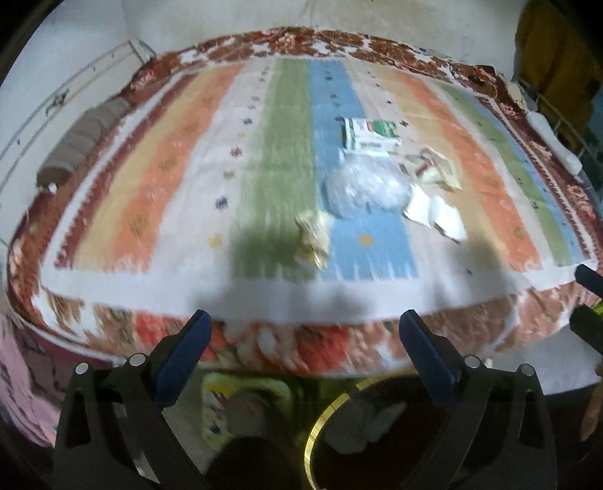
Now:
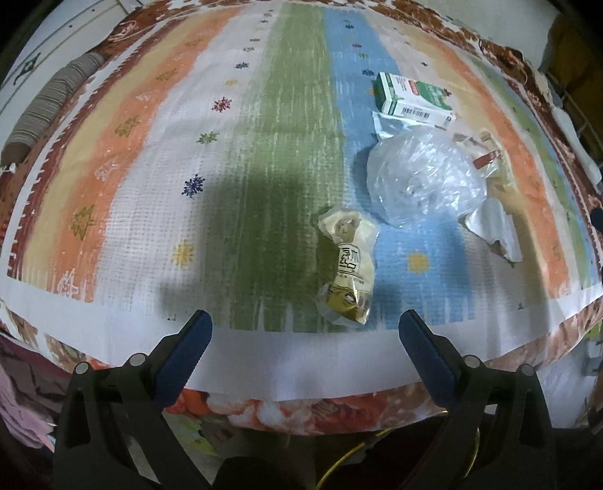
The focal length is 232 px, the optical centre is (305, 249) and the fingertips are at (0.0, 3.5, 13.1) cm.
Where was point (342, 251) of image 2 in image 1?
[310, 236]
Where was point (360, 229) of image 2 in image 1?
[322, 224]
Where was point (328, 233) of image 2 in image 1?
[303, 226]
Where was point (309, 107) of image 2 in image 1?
[294, 151]
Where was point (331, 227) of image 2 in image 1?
[305, 223]
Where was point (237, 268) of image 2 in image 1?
[249, 247]
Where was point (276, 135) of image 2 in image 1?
[272, 171]
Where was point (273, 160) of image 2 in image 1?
[270, 186]
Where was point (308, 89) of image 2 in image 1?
[294, 137]
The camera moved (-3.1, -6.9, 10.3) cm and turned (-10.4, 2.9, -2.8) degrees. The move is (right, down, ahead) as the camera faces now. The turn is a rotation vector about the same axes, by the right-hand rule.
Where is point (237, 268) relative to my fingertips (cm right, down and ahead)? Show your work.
Match in image 1: (249, 247)
Lens distortion: small
Without the rotation = (249, 247) rotated by (10.4, -2.9, 2.8) degrees = (236, 201)
Disparity in y = 201 − 268 = -67 px
Pixels from centre = 201 − 249 = -48 px
Depth = (focal length × move down − pixels from centre × move ahead) / disparity = (232 × (-6.9) − (-48) × 10.3) / (-67) = (-1600.8 − (-494.4)) / (-67) = -1106.4 / (-67) = 16.5 cm
Right of the camera ≈ -5.0 cm
Down from the camera ≈ 1.5 cm
From the fingertips = (right, down, depth) − fingertips = (-5.0, 1.5, 16.5) − (0.0, 3.5, 13.1) = (-5.0, -2.0, 3.4) cm
Between the fingers? no
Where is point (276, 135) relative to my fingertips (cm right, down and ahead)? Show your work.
Match in image 1: (272, 171)
Lens distortion: too large to triangulate
Depth ≈ 20.5 cm
Right of the camera ≈ -2.8 cm
Down from the camera ≈ -11.0 cm
From the fingertips = (right, down, depth) − fingertips = (-2.8, -11.0, 20.5) − (0.0, 3.5, 13.1) = (-2.8, -14.5, 7.4) cm
Between the fingers? no
